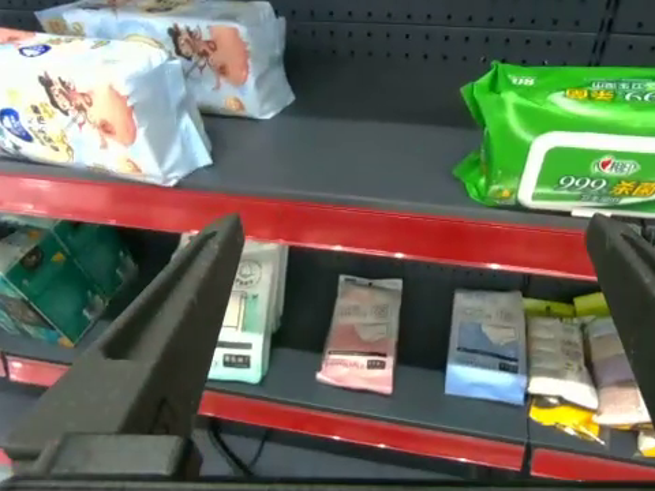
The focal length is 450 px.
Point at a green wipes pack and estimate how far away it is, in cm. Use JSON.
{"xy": [614, 141], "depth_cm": 28.2}
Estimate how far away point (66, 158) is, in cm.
40.0
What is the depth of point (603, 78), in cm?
30.7
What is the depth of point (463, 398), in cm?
66.9
